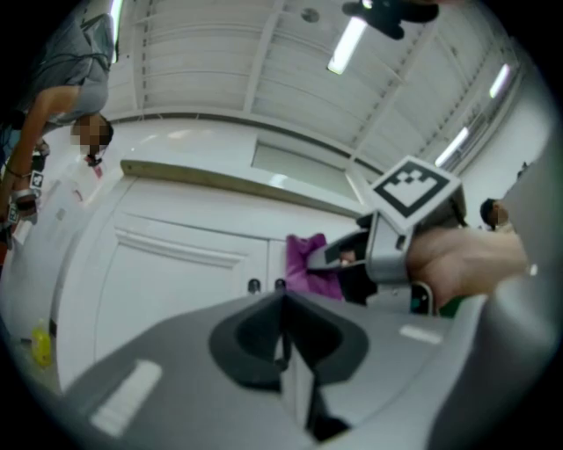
As for the cloth at [303, 263] and pixel [189, 119], the farther away is pixel [189, 119].
The z-distance from the camera to pixel [320, 112] is 1690 millimetres.
Pixel [164, 211] has a depth from the camera of 177 millimetres.
Weighing pixel [270, 253] against pixel [307, 146] for camera distance, the nearer is pixel [270, 253].
The z-distance from the camera to pixel [182, 130] is 1219 millimetres.
The z-distance from the camera to pixel [328, 260] is 146 millimetres.
